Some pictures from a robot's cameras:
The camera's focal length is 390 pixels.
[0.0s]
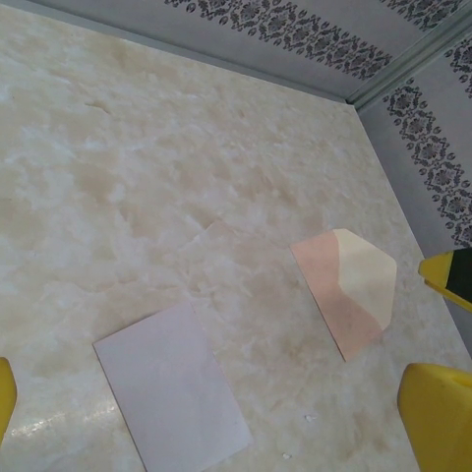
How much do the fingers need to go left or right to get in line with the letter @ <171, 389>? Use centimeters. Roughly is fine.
left: 3
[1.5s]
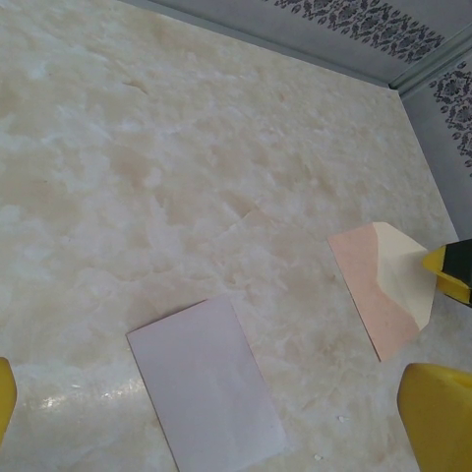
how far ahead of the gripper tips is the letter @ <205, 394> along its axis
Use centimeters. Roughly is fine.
16
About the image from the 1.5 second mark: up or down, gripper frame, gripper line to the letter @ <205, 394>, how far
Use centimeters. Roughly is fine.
down: 18
